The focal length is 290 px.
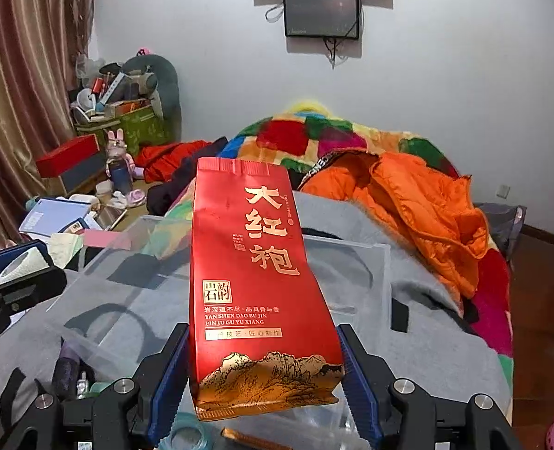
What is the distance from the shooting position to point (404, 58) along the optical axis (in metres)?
1.259

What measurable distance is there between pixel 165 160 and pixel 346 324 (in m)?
1.245

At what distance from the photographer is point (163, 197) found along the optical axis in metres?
0.900

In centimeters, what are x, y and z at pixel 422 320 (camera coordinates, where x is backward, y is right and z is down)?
(-26.5, 15.7, 9.7)

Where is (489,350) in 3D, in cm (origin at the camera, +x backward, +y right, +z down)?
(-21.9, 22.8, 12.2)

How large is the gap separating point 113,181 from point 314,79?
3.922 ft

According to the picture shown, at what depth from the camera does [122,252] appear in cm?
26.3

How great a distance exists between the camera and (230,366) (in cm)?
8.0

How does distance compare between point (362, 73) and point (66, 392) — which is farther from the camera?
point (362, 73)

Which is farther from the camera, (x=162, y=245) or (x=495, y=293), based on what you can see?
(x=495, y=293)

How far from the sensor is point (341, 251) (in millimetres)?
242

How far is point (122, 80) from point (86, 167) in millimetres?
840

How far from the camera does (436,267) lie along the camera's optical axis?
1.232 ft

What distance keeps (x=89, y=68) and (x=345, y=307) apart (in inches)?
88.58

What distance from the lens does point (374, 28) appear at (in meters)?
1.211

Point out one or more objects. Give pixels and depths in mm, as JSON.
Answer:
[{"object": "red tea packet", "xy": [257, 286], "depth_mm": 107}, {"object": "teal tape roll", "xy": [188, 439], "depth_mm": 157}]

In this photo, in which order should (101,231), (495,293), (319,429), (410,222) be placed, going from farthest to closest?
(101,231)
(495,293)
(410,222)
(319,429)

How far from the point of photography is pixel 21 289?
0.108 m
